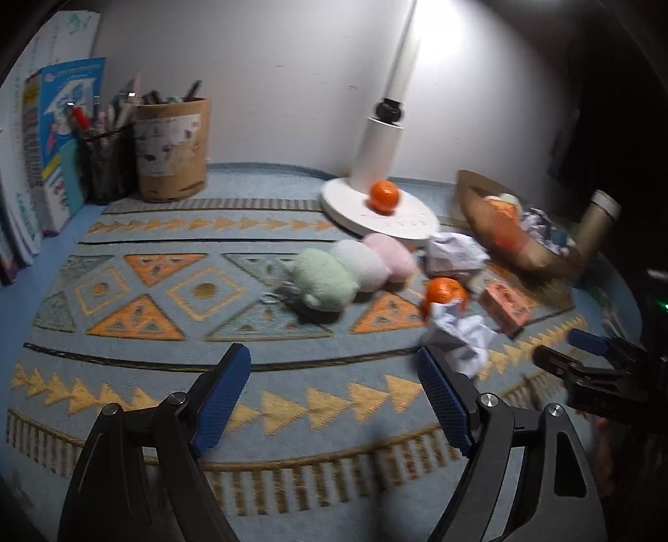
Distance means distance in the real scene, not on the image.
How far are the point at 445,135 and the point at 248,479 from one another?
19.52 inches

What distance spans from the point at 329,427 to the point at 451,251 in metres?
0.19

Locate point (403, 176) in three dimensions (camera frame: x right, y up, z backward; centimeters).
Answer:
(12.4, 17.5, -40.6)

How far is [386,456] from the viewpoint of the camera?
4.64 inches

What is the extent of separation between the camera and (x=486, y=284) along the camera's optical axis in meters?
0.27

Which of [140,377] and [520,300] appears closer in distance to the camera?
[140,377]

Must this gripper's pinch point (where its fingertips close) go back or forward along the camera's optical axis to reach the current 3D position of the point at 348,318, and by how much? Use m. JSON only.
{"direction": "forward", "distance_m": 0.059}

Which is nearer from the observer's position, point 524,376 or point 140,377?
point 140,377

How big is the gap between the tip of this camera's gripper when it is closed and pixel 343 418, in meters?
0.05

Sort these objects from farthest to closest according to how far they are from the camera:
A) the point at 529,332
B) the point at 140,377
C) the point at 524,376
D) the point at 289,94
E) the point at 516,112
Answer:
the point at 516,112, the point at 289,94, the point at 529,332, the point at 524,376, the point at 140,377

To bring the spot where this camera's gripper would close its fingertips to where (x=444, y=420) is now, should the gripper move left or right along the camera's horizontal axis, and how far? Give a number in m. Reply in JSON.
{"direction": "right", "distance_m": 0.042}

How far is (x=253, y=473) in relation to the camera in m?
0.10

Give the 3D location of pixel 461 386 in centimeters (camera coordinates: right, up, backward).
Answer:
(4.7, -3.9, -7.8)

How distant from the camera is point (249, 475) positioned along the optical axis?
0.10 meters

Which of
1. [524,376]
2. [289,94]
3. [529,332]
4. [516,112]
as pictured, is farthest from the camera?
[516,112]

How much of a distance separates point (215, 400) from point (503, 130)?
578mm

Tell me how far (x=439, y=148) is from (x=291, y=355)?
1.347ft

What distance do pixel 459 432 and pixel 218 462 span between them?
0.374ft

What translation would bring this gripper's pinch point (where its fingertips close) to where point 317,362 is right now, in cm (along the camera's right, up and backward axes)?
(-0.9, -1.8, -2.7)

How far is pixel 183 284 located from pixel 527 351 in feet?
1.07

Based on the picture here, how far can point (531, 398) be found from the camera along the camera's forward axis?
0.515 ft

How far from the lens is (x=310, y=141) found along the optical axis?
33.5 centimetres

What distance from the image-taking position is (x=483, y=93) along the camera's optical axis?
30.2cm

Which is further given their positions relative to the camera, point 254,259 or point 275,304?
point 254,259

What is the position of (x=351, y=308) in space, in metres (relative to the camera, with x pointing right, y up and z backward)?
(0.016, -0.023, -0.197)

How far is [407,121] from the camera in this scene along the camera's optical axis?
33.5cm

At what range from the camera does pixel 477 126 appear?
1.148ft
